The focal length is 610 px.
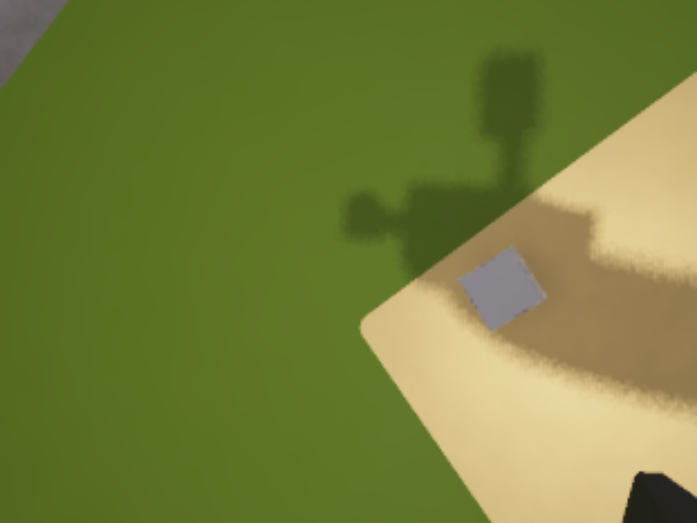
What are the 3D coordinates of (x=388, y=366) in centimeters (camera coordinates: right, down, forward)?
(2.9, 7.5, 43.1)

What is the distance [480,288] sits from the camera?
1.218 ft

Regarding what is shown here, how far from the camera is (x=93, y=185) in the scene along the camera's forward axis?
510mm

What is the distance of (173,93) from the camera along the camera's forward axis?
482mm

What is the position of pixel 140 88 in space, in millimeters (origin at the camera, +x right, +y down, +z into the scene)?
(-162, -134, 492)

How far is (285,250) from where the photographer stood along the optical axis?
0.456 m

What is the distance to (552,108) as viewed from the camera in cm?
39.1

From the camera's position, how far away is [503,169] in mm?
403

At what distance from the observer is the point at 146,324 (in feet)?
1.633

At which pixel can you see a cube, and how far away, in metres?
(503, 288), 0.367 metres

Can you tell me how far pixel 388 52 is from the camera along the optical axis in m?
0.425
